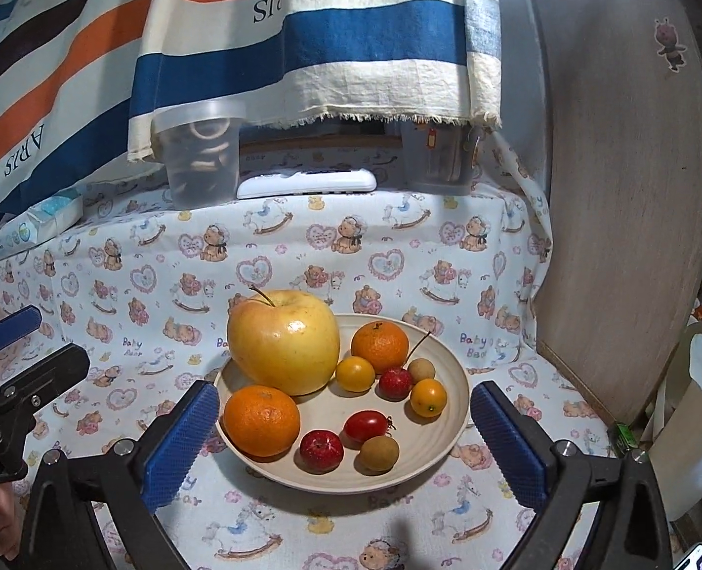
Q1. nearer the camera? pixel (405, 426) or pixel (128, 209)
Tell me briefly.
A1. Pixel (405, 426), it seems.

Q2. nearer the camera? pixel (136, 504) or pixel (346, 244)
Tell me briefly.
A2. Pixel (136, 504), it seems.

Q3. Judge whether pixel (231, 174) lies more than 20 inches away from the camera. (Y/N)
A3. N

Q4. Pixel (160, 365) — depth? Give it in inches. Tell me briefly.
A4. 10.4 inches, roughly.

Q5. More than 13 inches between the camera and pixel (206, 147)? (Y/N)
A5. N

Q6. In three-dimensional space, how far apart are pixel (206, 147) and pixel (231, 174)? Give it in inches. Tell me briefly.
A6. Estimated: 1.7 inches.

